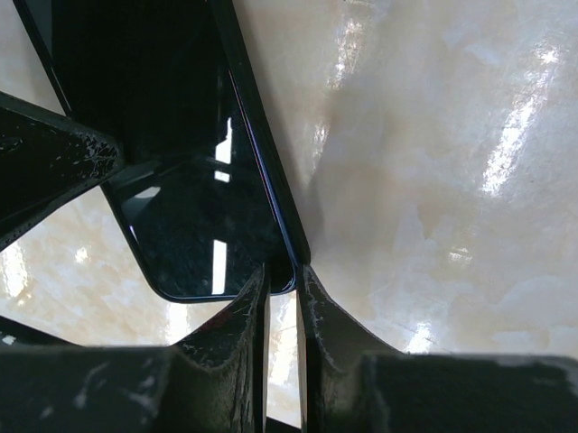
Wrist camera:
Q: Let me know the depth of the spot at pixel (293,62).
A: 0.129 m
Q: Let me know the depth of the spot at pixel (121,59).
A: 0.136 m
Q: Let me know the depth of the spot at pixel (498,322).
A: 0.150 m
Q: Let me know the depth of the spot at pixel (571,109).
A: 0.113 m
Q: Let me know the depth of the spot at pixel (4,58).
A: 0.159 m
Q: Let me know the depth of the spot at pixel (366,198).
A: 0.143 m
